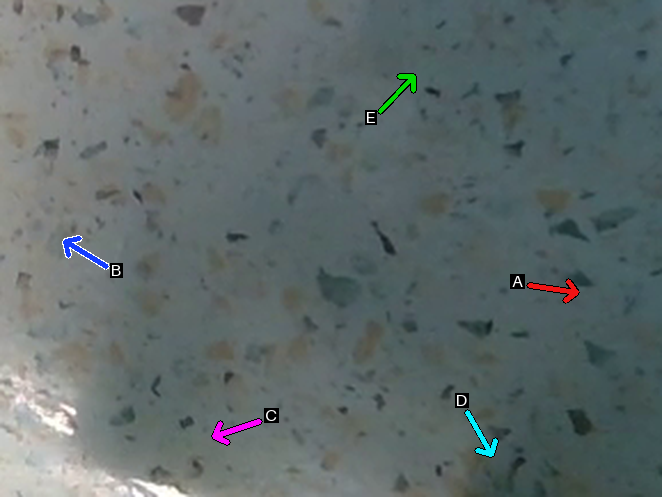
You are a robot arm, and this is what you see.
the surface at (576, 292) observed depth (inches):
3.6
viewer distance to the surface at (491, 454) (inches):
3.8
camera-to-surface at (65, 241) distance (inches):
3.9
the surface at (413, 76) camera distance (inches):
3.5
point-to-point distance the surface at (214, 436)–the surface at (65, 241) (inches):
1.1
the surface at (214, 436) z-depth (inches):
4.0
